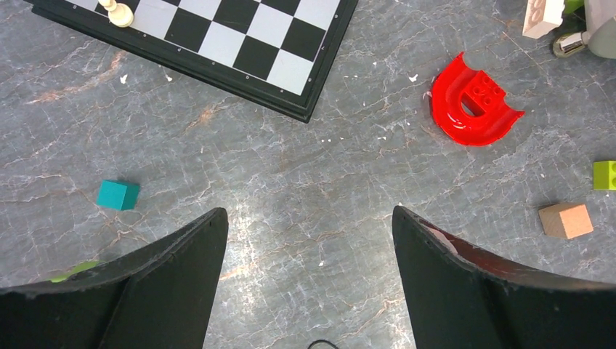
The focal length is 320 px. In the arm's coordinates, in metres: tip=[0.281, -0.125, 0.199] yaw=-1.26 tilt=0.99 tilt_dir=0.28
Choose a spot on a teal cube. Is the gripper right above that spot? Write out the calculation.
Teal cube: pixel (118, 195)
Spot straight below the gripper: (302, 211)
Error right in the picture ≈ -0.179 m
Error up in the picture ≈ 0.016 m
Picture right, in the arm's axes = (cos(yaw), sin(yaw)) = (cos(-1.26), sin(-1.26)) = (0.306, -0.952)
Picture up, in the arm's axes = (-sin(yaw), cos(yaw)) = (0.952, 0.306)
Move = error right × picture right + error up × picture up = -0.179 × (0.306, -0.952) + 0.016 × (0.952, 0.306) = (-0.040, 0.175) m
New position = tip + move = (0.281, -0.125) + (-0.040, 0.175) = (0.241, 0.050) m
Distance to move = √((-0.040)² + 0.175²) = 0.180 m
Lined up (within 0.02 m)? 0.180 ≥ 0.02, so no
